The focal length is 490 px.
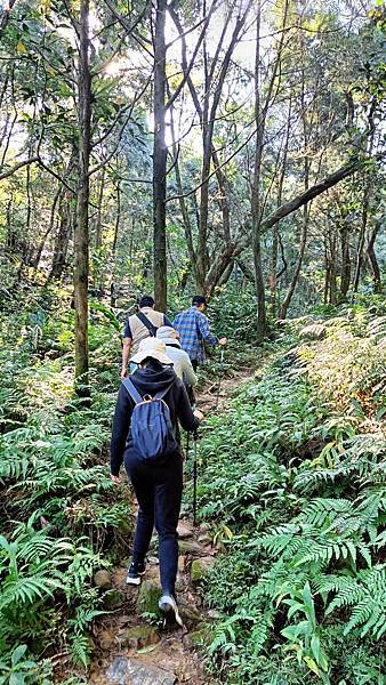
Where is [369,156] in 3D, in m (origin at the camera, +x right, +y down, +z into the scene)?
(4.10, -4.31, 11.30)

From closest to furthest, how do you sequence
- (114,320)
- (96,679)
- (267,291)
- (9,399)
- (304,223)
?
(96,679) < (9,399) < (114,320) < (304,223) < (267,291)

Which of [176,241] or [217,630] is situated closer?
[217,630]

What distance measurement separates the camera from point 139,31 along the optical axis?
11547mm

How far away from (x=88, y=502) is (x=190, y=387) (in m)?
1.91

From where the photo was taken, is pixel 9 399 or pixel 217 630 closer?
pixel 217 630

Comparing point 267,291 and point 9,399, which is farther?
point 267,291

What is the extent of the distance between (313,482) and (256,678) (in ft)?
6.01

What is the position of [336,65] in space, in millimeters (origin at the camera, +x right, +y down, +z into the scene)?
(4403, -8508, 14945)

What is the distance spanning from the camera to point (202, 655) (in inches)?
136

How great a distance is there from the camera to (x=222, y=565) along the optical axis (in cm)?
425

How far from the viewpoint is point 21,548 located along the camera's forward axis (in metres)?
3.91

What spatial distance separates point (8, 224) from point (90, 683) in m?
11.8

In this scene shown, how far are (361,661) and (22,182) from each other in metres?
15.8

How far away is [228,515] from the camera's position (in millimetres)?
4879

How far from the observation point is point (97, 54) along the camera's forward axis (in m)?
9.68

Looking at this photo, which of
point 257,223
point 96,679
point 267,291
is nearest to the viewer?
point 96,679

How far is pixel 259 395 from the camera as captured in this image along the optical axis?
7902 millimetres

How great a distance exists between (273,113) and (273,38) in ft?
13.6

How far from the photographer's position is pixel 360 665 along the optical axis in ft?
9.70

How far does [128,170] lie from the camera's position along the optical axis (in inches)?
768

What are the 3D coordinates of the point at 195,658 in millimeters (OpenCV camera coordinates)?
(20, 2240, 3451)

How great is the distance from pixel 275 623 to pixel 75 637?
1.44 meters
